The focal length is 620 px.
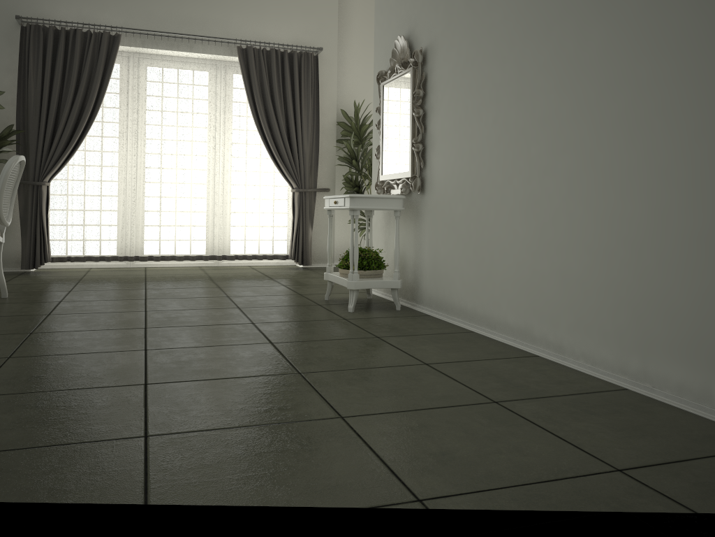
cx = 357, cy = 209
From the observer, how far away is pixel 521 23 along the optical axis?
322 cm

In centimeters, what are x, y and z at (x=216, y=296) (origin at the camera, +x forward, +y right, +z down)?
(489, -112, 68)

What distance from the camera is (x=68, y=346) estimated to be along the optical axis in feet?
9.95

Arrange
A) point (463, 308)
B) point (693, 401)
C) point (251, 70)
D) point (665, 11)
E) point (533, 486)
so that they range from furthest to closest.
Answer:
point (251, 70), point (463, 308), point (665, 11), point (693, 401), point (533, 486)

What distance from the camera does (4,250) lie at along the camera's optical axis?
652cm

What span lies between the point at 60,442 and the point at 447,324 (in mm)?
2443

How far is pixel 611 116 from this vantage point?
8.48ft

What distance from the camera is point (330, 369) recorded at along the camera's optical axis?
8.75 feet

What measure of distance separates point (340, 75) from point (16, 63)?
12.2ft

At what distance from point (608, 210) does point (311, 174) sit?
5.12 meters

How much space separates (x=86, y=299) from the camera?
460 centimetres

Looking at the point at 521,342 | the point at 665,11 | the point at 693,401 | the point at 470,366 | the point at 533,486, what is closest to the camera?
the point at 533,486

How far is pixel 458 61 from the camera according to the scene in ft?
12.7

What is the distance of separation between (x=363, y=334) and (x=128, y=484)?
201 cm

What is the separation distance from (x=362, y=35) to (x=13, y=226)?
4.75 meters

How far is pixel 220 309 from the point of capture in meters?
4.24

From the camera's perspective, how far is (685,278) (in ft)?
7.29

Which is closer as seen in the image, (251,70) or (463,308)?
(463,308)

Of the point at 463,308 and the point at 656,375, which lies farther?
the point at 463,308

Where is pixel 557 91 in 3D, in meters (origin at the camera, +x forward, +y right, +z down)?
(2.93, 0.95, -0.56)

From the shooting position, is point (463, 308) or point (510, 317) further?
point (463, 308)

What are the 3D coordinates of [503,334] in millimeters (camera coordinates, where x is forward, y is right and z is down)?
(3332, 791, 672)

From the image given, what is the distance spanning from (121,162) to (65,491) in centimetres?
586
